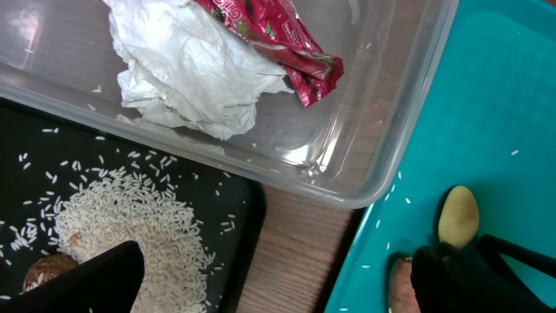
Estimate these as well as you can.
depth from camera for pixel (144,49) Roughly 7.1 inches from the viewpoint.
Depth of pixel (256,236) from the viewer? 8.9 inches from the camera.
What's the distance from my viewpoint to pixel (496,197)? Around 9.5 inches.
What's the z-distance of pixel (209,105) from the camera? 7.5 inches.
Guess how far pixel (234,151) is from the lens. It's 8.5 inches away.
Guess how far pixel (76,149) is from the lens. Approximately 8.4 inches.
